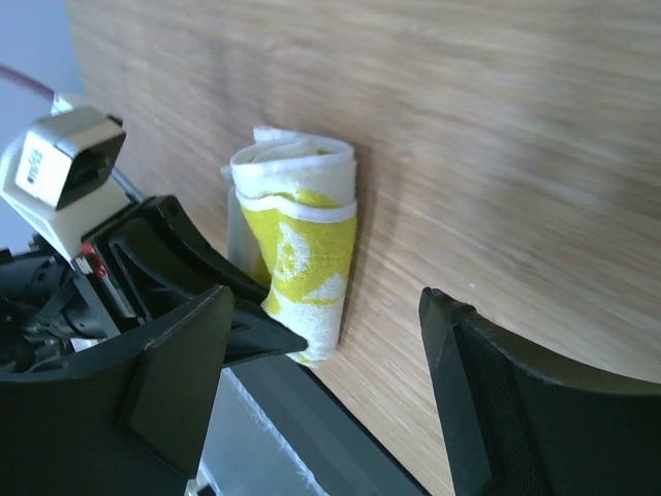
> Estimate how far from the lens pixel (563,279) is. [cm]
Depth: 14.3 cm.
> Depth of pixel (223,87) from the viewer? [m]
Depth: 0.282 m.
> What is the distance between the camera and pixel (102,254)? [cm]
Around 20.6 cm.
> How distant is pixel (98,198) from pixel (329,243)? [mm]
It comes to 135 mm.
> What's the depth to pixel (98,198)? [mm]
The depth is 226 mm.
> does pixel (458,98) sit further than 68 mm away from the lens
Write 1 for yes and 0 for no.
1
